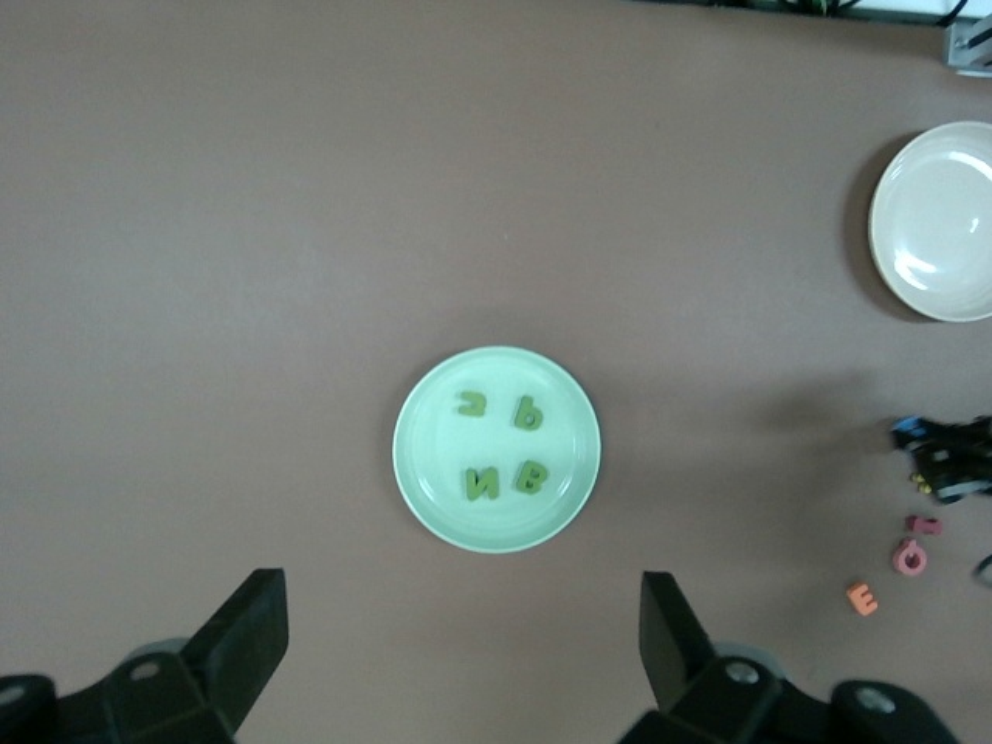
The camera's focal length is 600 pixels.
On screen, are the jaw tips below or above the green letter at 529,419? below
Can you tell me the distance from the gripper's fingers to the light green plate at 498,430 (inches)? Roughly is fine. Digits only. 17
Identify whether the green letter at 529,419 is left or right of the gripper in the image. right
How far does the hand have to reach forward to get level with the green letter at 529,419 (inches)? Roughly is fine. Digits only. 17
